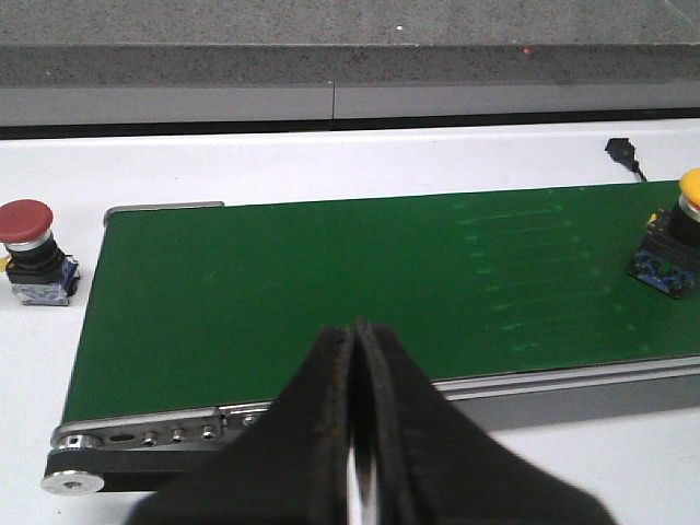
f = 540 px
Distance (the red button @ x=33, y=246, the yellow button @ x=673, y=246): 0.404 m
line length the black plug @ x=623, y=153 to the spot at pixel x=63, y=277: 0.524 m
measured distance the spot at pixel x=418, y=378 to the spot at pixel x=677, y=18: 0.649 m
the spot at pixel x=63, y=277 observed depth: 0.388 m
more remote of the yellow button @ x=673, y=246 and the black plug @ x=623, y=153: the black plug
